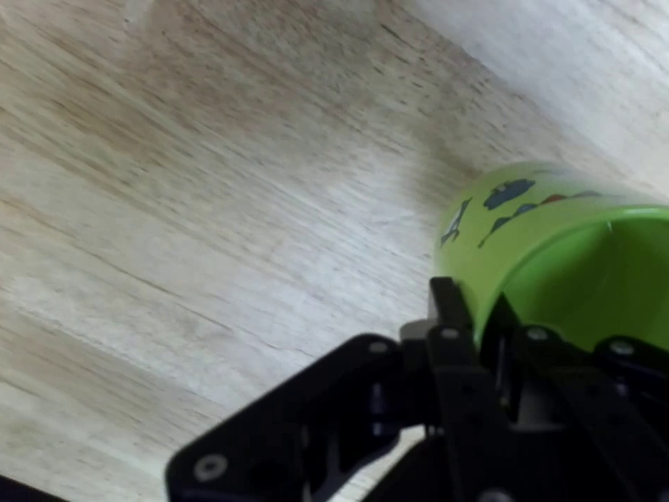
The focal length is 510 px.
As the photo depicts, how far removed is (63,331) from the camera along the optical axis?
314 millimetres

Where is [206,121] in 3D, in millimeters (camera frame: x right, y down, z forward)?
(-65, -67, 271)

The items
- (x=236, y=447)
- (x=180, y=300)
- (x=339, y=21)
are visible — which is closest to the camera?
(x=236, y=447)

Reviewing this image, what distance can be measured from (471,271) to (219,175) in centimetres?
16.8

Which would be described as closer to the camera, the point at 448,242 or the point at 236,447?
the point at 236,447

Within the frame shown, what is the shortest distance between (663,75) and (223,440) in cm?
28.2

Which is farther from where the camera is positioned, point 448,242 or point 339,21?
point 339,21

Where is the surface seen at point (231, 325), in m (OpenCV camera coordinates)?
(-0.061, 0.044, 0.311)

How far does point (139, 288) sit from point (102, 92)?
10.8 cm

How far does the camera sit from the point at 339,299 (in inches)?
11.94

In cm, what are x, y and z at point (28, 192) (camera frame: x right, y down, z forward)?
(-16.2, -3.1, 28.6)

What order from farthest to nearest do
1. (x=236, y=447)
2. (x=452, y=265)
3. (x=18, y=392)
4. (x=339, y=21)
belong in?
(x=18, y=392)
(x=339, y=21)
(x=452, y=265)
(x=236, y=447)

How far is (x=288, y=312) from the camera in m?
0.31

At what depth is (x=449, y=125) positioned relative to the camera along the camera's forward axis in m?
0.27

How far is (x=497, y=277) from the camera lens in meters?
0.14

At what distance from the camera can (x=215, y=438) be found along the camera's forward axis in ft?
0.30

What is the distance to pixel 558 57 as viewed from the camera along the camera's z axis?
0.26 m

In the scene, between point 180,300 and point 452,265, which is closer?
point 452,265

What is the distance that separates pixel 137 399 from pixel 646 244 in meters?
0.30

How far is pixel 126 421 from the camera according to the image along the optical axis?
336 mm

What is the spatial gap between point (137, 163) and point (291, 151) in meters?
0.08

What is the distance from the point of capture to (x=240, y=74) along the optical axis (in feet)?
0.86

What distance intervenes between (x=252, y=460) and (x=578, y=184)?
0.13 m
